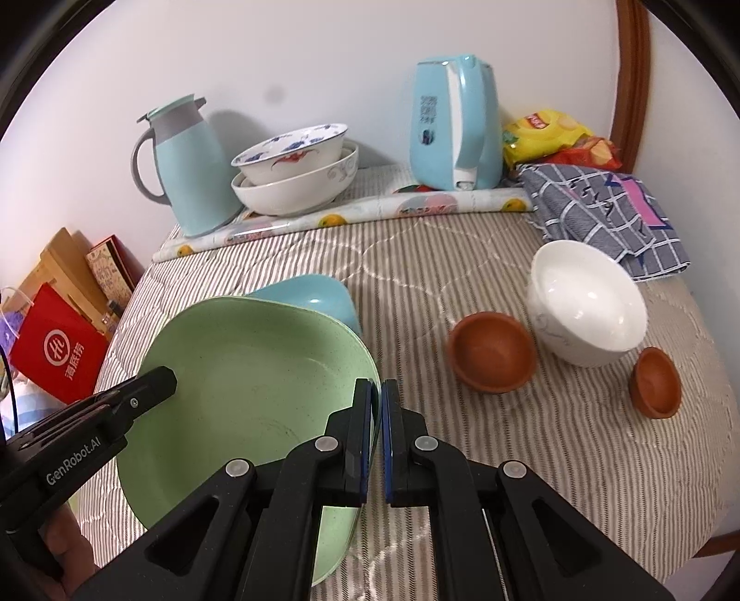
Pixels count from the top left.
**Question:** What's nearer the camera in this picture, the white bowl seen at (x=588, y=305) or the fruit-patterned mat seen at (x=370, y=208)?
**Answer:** The white bowl.

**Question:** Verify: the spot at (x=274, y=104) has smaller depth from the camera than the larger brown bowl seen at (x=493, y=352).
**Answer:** No.

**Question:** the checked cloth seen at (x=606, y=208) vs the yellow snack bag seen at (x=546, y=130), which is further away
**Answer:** The yellow snack bag.

